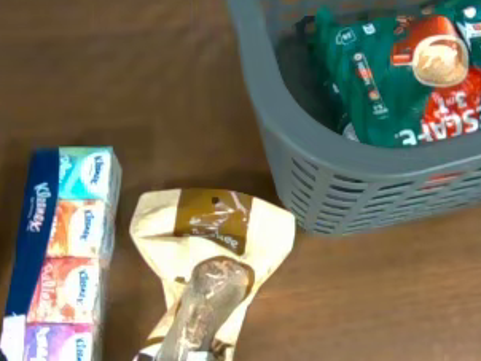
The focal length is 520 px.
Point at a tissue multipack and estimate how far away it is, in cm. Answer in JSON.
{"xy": [74, 180], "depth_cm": 46.3}
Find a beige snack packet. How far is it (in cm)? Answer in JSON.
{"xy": [212, 236], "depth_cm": 46.7}
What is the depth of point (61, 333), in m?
0.414
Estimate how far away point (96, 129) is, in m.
0.547
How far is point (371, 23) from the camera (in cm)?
49.8
